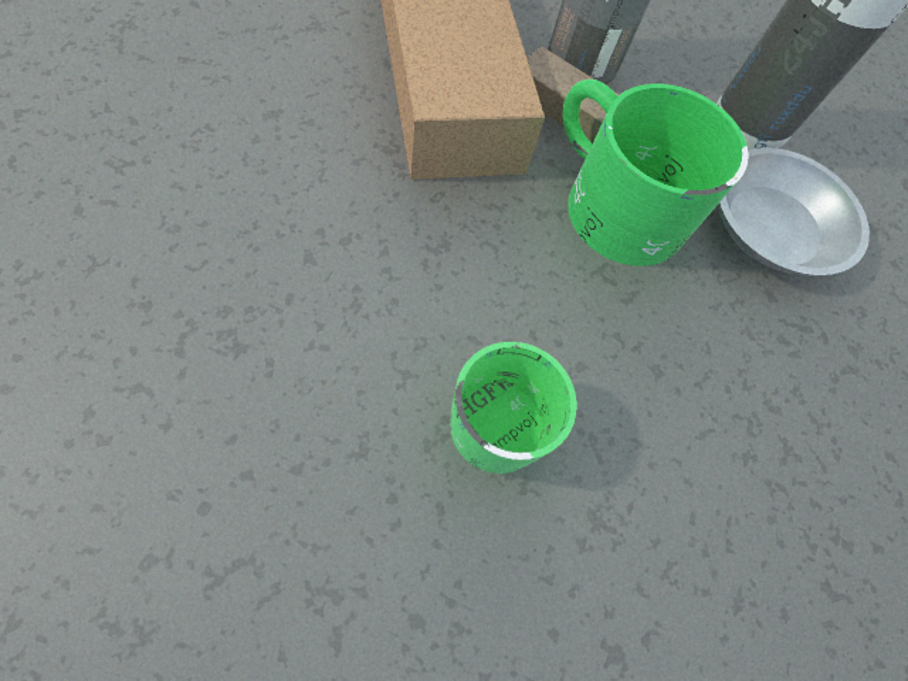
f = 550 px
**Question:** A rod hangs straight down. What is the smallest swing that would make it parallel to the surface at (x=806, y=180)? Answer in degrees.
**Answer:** 38

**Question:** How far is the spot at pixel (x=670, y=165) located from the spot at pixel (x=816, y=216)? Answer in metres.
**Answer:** 0.105

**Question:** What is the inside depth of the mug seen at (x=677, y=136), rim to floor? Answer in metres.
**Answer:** 0.062

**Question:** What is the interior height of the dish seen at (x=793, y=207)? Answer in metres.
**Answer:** 0.017

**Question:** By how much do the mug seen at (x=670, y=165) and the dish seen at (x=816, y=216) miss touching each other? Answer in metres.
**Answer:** 0.010

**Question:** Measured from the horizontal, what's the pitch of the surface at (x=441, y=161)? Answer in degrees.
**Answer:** 90

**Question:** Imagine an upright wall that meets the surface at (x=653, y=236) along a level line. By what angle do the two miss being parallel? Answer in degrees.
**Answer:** 0

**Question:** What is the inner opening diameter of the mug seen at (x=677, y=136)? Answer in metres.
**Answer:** 0.071

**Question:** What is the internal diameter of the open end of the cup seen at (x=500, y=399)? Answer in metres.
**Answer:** 0.048

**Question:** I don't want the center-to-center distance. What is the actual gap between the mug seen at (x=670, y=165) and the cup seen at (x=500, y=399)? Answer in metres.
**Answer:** 0.100

